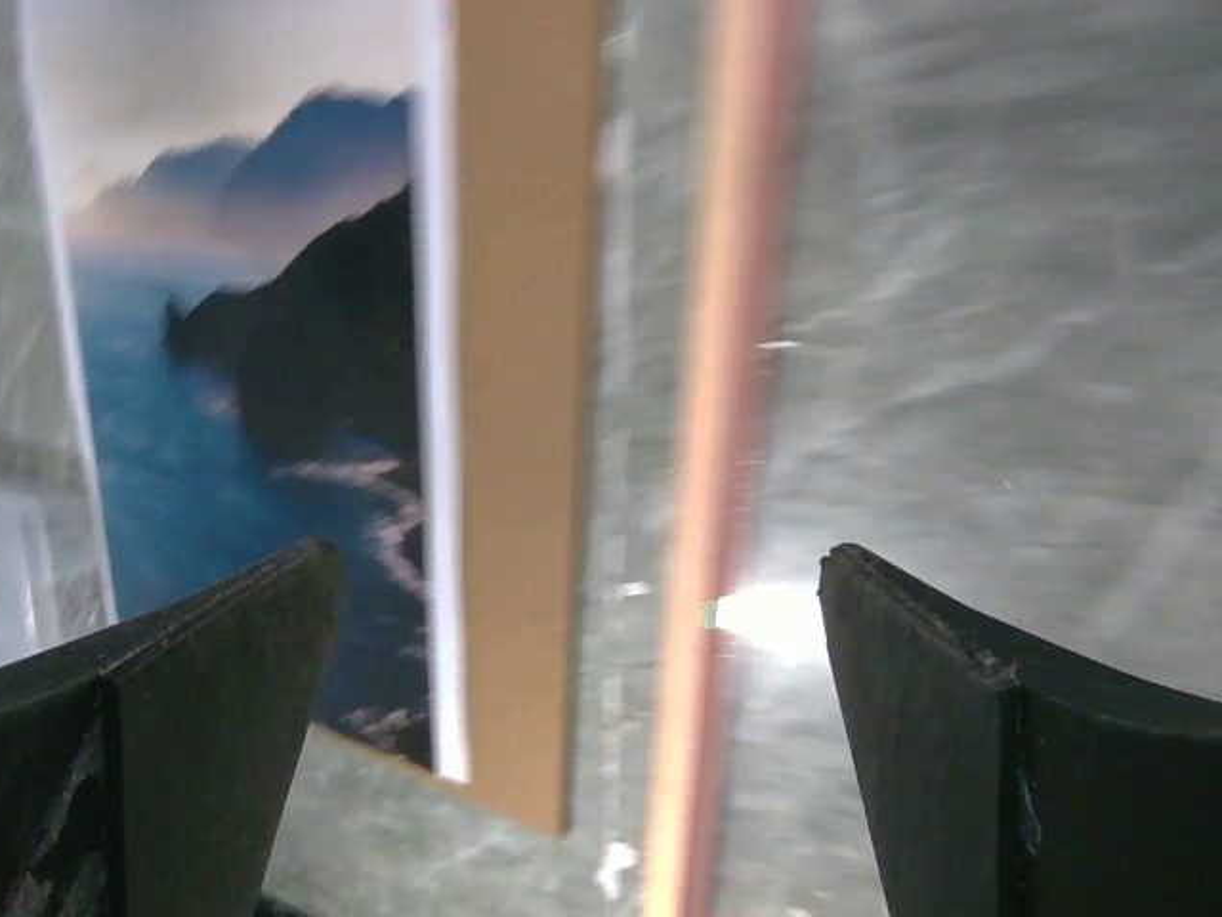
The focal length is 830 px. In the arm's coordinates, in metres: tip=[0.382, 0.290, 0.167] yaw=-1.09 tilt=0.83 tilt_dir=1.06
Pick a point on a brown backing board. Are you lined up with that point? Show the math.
Brown backing board: pixel (527, 39)
Going straight down, the gripper lands at: (831, 429)
Offset right in the image ≈ -0.115 m
Offset up in the image ≈ 0.134 m
Image right, in the arm's axes = (cos(yaw), sin(yaw)) = (cos(-1.09), sin(-1.09)) = (0.462, -0.887)
Image up, in the arm's axes = (-sin(yaw), cos(yaw)) = (0.887, 0.462)
Move = offset right × image right + offset up × image up = -0.115 × (0.462, -0.887) + 0.134 × (0.887, 0.462) = (0.066, 0.164) m
Target = tip + move = (0.382, 0.290) + (0.066, 0.164) = (0.448, 0.454) m
Distance to move = √(0.066² + 0.164²) = 0.177 m
Lined up (within 0.02 m)? 0.177 ≥ 0.02, so no
